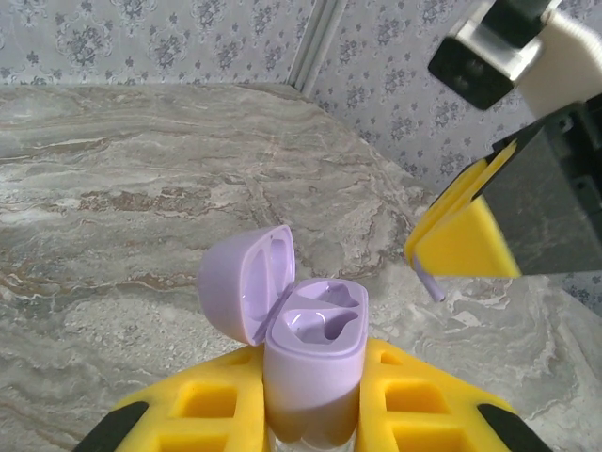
**depth of the point at column 419, row 42
A) 139.7cm B) 64.0cm**
B

**What's the distance from my viewpoint to the point at column 225, row 342?
A) 27.0cm B) 52.1cm**
A

**Say whether the point at column 182, row 263 sits closer to the lens than the point at column 550, row 143 does.
A) No B) Yes**
A

